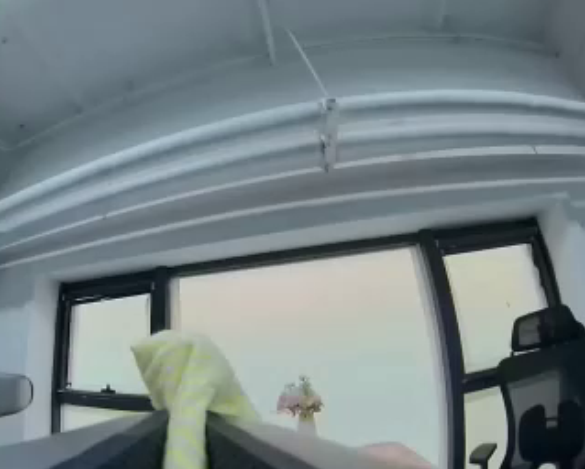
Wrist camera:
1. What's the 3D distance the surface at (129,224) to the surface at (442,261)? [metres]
Around 1.94 m.
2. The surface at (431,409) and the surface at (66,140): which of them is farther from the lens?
The surface at (66,140).
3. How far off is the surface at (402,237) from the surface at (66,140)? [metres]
Around 2.68 m.
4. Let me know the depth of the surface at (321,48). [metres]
Around 2.05 m.
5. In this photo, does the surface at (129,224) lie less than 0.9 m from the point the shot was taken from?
No.
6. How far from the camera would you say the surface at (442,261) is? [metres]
Around 1.70 m.
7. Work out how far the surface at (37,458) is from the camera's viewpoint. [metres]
Around 0.03 m.
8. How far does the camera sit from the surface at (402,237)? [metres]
Around 1.81 m.
